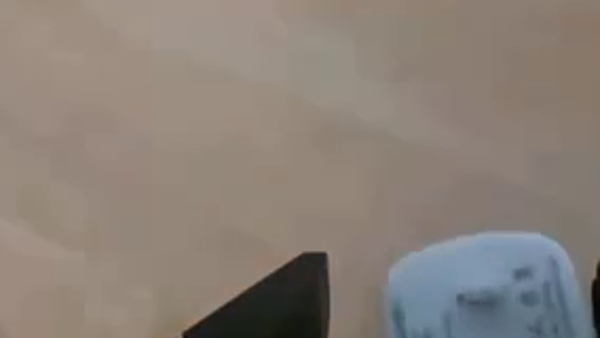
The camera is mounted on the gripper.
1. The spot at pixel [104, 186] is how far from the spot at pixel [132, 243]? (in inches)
Approx. 0.6 inches
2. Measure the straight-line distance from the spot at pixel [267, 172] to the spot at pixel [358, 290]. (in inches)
Approx. 1.2 inches
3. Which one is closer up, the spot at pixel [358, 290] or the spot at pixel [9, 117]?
The spot at pixel [358, 290]
